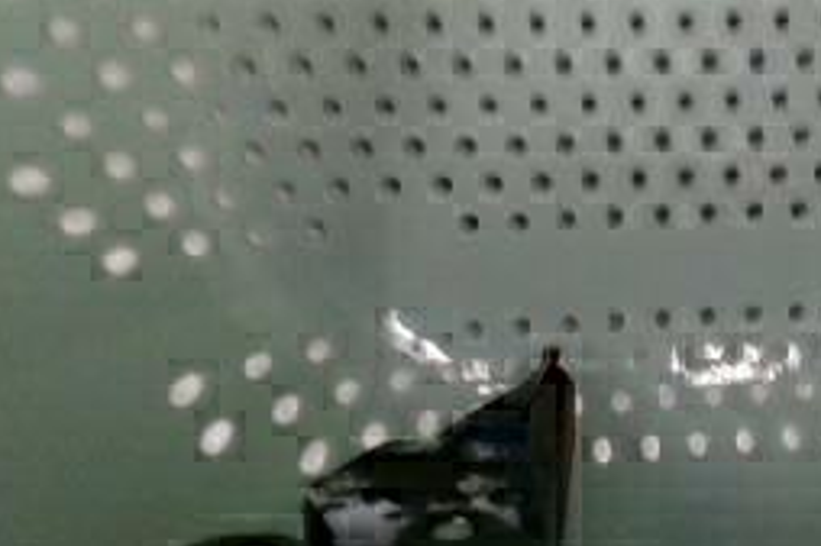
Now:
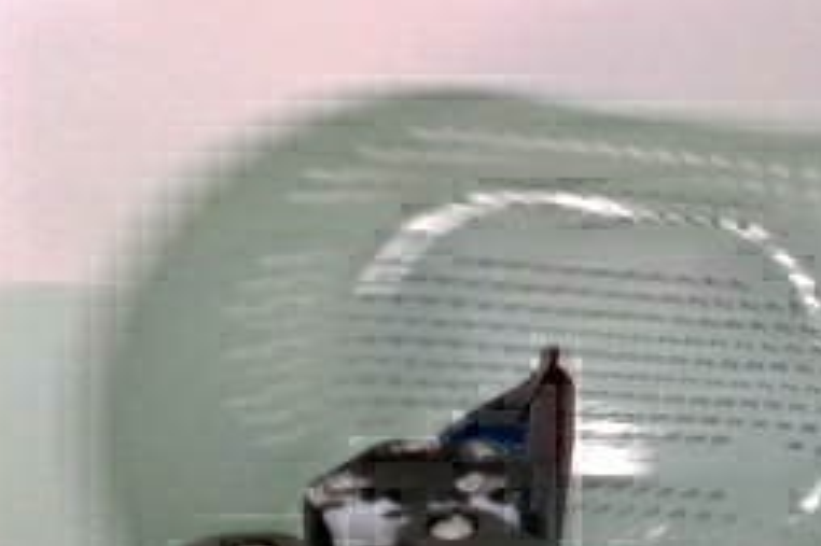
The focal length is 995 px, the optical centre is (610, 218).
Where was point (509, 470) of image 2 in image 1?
on the gripper
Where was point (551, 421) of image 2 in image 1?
on the gripper
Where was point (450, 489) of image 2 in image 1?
on the gripper
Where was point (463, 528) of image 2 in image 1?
on the gripper
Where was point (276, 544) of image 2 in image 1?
on the gripper
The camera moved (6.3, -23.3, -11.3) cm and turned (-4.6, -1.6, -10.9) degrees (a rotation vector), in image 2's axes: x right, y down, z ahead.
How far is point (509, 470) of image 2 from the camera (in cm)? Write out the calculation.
Match in image 1: it moves with the camera, so can't triangulate
Depth: about 11.9 cm
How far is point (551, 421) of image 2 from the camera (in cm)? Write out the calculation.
Match in image 1: it moves with the camera, so can't triangulate
Depth: about 13.6 cm
